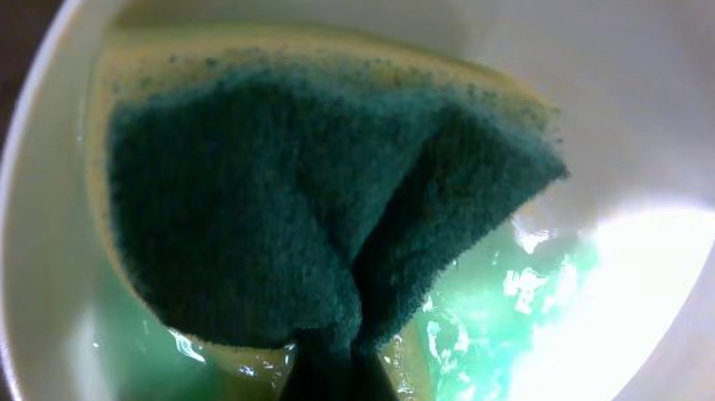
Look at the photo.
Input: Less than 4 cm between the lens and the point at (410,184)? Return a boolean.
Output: false
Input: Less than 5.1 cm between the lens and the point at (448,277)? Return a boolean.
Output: false
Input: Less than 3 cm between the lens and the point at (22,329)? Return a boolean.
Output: false
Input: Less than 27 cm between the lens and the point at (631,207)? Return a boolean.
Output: true
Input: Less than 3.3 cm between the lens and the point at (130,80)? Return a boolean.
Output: false
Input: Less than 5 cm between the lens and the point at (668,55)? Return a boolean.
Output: false
